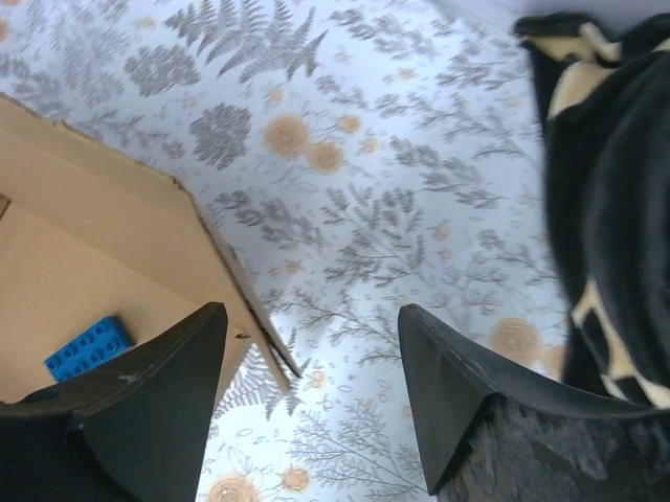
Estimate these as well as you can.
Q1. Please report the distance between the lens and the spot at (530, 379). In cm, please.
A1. 8.5

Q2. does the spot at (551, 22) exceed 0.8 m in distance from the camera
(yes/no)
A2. no

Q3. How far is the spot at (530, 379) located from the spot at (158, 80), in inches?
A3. 17.1

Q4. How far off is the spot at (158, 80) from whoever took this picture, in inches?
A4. 16.6

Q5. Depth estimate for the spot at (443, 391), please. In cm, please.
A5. 9.7

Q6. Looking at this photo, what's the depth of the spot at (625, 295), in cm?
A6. 31.9

